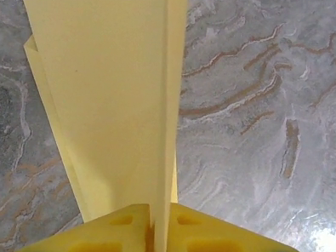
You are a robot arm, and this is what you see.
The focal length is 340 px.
How far are the pincers' tips from the paper plane near (102,61)? No need to be exact.
Answer: Approximately 0.06 m.
